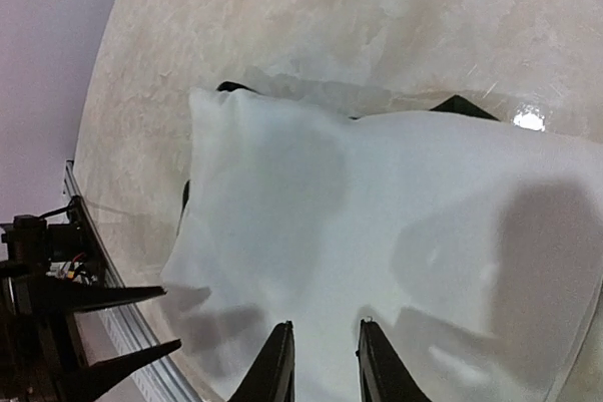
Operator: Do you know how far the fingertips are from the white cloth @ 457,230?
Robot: 3.1 inches
